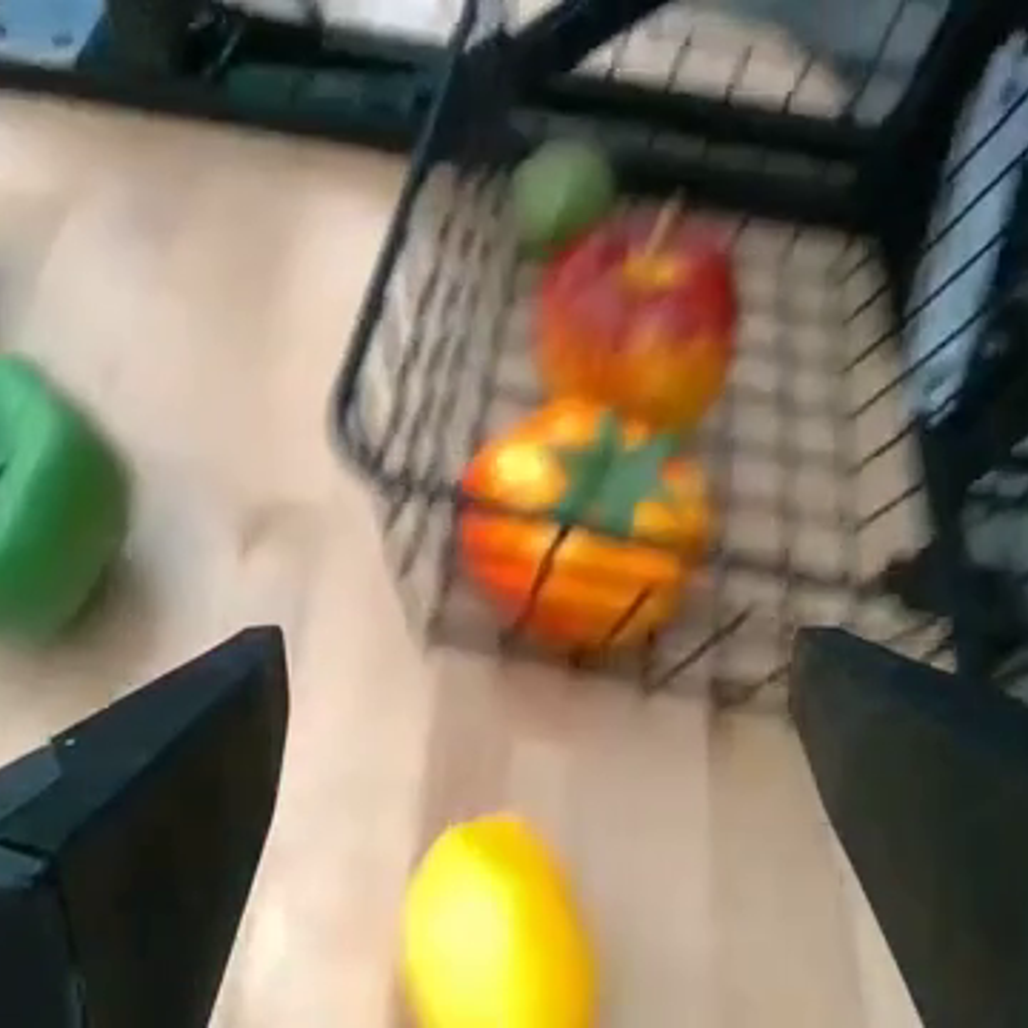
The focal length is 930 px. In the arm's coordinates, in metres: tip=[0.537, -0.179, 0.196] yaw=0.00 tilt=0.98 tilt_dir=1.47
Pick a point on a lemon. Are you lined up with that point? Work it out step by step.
Lemon: at (498, 960)
Where the gripper would land if it went straight down: (412, 951)
Error right in the picture ≈ 0.019 m
Error up in the picture ≈ -0.003 m
Picture right, in the arm's axes = (cos(yaw), sin(yaw)) = (cos(0.00), sin(0.00)) = (1.000, 0.000)
Picture up, in the arm's axes = (-sin(yaw), cos(yaw)) = (0.000, 1.000)
Move = error right · picture right + error up · picture up = 0.019 · (1.000, 0.000) + (-0.003) · (0.000, 1.000) = (0.019, -0.003) m
New position = tip + move = (0.537, -0.179) + (0.019, -0.003) = (0.556, -0.182) m
Length of the move = √(0.019² + (-0.003)²) = 0.019 m
Lined up (within 0.02 m)? 0.019 < 0.02, so yes
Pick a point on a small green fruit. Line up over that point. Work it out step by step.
Small green fruit: at (561, 198)
Where the gripper would land if it went straight down: (412, 951)
Error right in the picture ≈ 0.054 m
Error up in the picture ≈ 0.304 m
Picture right, in the arm's axes = (cos(yaw), sin(yaw)) = (cos(0.00), sin(0.00)) = (1.000, 0.000)
Picture up, in the arm's axes = (-sin(yaw), cos(yaw)) = (0.000, 1.000)
Move = error right · picture right + error up · picture up = 0.054 · (1.000, 0.000) + 0.304 · (0.000, 1.000) = (0.054, 0.304) m
New position = tip + move = (0.537, -0.179) + (0.054, 0.304) = (0.591, 0.125) m
Length of the move = √(0.054² + 0.304²) = 0.309 m
Already lined up (within 0.02 m)? 0.309 ≥ 0.02, so no
